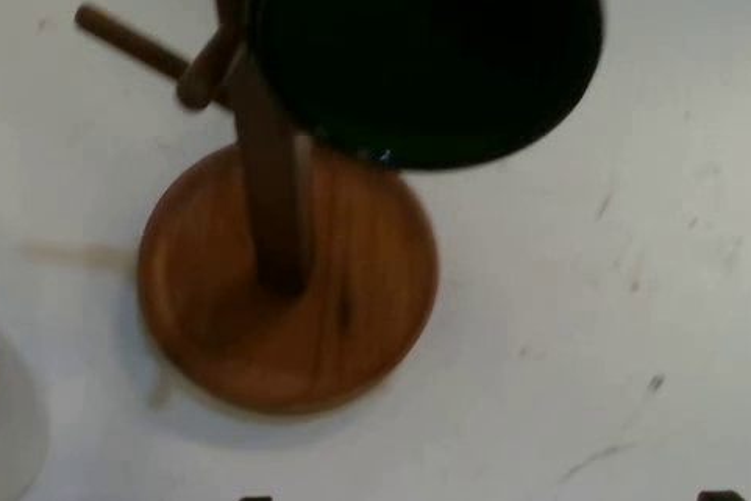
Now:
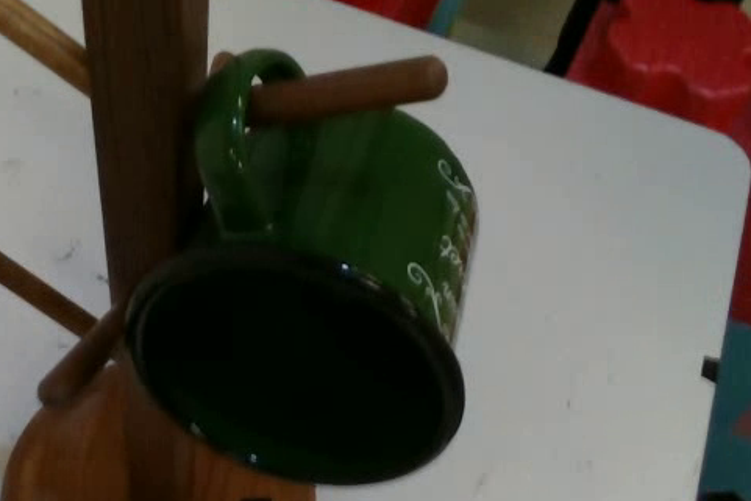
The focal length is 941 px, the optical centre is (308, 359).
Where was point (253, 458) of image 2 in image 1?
[386, 154]
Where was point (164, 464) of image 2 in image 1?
[286, 229]
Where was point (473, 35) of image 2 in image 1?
out of view
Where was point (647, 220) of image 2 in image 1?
out of view
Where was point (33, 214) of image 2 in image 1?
hidden
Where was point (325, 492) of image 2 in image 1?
[445, 246]
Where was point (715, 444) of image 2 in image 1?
out of view
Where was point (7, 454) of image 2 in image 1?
[133, 256]
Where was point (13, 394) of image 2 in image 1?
[126, 200]
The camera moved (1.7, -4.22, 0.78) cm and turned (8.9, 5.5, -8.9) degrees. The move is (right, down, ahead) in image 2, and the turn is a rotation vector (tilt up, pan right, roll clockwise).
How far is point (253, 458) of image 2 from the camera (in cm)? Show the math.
Match in image 1: (386, 154)
Lens distortion: small
Without the rotation = (386, 154) rotated by (-8.9, -5.5, 8.9) degrees = (314, 311)
Disparity in y = 311 - 458 = -147 px
Pixels from centre = 311 - 359 = -48 px
Depth = (focal length * move down - pixels from centre * move ahead) / disparity = (941 * (-4.22) - (-48) * 0.78) / (-147) = (-3971.02 - (-37.44)) / (-147) = -3933.58 / (-147) = 26.8 cm
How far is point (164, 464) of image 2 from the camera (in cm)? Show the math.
Match in image 1: (286, 229)
Lens distortion: small
Without the rotation = (286, 229) rotated by (-8.9, -5.5, 8.9) degrees = (205, 366)
Disparity in y = 366 - 464 = -98 px
Pixels from centre = 366 - 359 = 7 px
Depth = (focal length * move down - pixels from centre * move ahead) / disparity = (941 * (-4.22) - 7 * 0.78) / (-98) = (-3971.02 - 5.46) / (-98) = -3976.48 / (-98) = 40.6 cm
